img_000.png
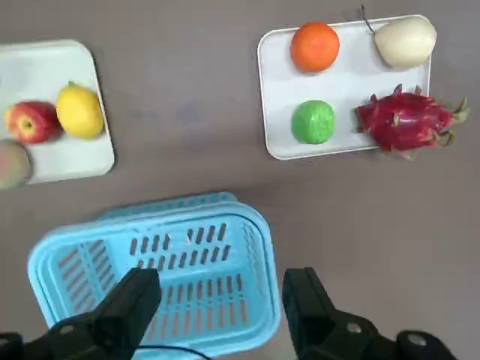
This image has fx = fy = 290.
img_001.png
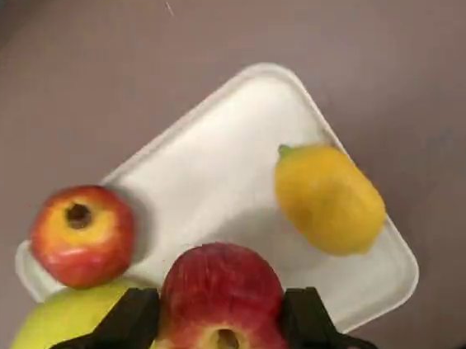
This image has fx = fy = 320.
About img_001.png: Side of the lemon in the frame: right.
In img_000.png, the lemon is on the left.
